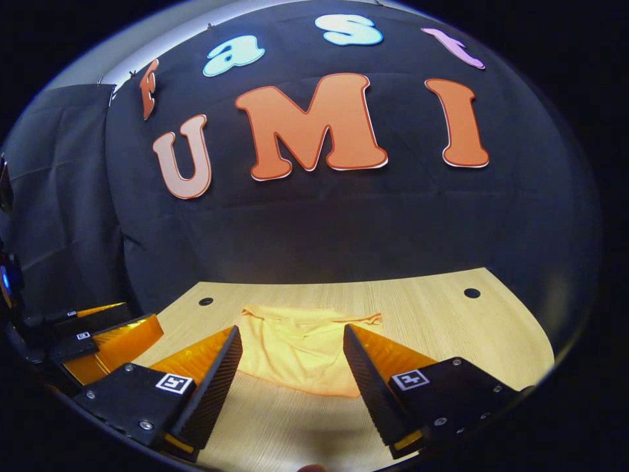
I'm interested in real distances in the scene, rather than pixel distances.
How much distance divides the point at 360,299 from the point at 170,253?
69.3cm

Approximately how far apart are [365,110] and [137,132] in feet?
2.716

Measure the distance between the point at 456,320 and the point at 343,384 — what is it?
307 mm

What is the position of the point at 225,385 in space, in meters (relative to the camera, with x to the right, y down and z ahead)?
(-0.046, 0.095, 0.080)

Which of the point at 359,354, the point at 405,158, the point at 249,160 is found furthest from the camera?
the point at 249,160

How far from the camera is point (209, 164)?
538 mm

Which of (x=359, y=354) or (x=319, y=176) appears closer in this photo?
(x=359, y=354)

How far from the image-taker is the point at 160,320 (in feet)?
1.494

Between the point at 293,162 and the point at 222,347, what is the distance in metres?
0.501

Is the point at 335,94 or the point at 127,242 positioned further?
the point at 127,242

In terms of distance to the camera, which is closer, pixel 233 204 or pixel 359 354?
pixel 359 354

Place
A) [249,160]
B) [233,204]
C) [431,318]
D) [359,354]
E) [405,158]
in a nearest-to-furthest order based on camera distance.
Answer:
[359,354]
[431,318]
[405,158]
[249,160]
[233,204]

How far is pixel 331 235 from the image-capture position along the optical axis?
57.9 centimetres

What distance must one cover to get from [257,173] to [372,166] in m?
0.301

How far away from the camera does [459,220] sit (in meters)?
0.500

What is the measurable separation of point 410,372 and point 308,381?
304mm

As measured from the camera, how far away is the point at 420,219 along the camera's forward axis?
1.709ft

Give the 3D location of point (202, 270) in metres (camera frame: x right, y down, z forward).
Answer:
(-0.419, 0.148, 0.701)

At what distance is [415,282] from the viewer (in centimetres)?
57.1

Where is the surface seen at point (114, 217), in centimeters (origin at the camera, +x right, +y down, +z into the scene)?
(-78.9, -9.5, 54.7)

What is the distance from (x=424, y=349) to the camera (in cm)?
31.8

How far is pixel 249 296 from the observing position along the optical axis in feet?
1.987

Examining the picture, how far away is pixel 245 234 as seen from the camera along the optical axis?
0.615 metres
